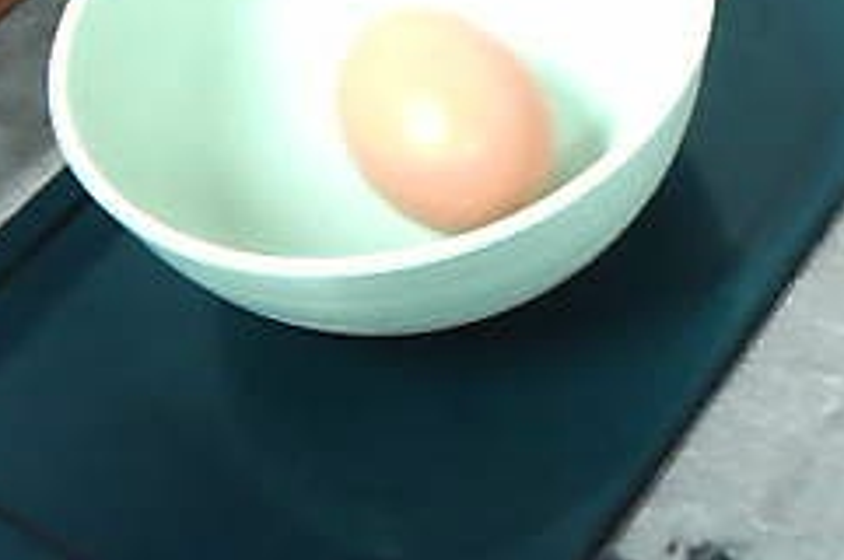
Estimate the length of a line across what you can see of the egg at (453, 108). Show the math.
Real size ≈ 4.3 cm
Edges: (372, 190), (514, 49)
Apparent size = √((514 - 372)² + (190 - 49)²) = 200 px
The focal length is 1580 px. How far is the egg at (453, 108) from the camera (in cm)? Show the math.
Distance = focal length · real size / apparent size = 1580 · 4.3 / 200 = 34.0 cm
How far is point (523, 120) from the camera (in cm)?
33.1
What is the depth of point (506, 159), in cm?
32.5
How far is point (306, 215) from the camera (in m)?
0.351
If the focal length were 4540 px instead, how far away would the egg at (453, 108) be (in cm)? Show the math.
Distance = focal length · real size / apparent size = 4540 · 4.3 / 200 = 97.6 cm
